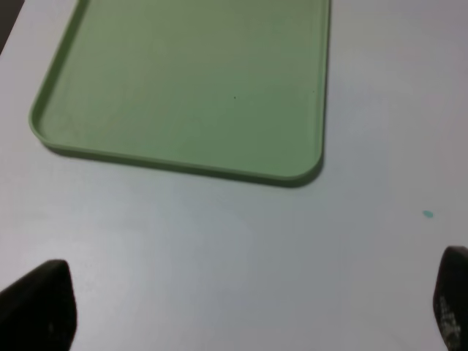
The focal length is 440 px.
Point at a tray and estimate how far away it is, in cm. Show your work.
Pixel: (190, 80)
Edges: (45, 80), (325, 94)
Span in pixels = sqrt((325 - 45)^2 + (94 - 80)^2) = 280 px
Physical span ≈ 27.4 cm
Depth = focal length * physical span / span in pixels = 440 * 27.4 / 280 = 43.1 cm
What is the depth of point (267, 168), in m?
0.40
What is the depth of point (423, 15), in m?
0.50
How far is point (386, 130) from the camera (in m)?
0.43
